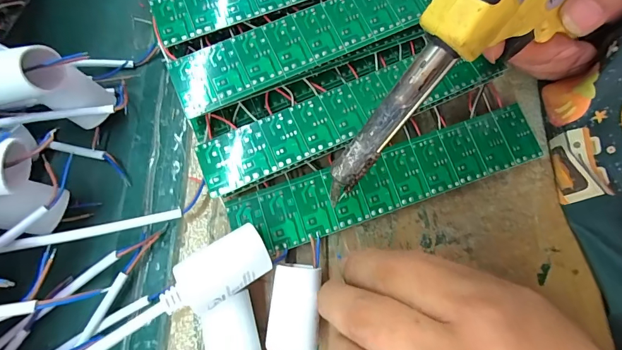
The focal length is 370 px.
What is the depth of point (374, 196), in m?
0.232
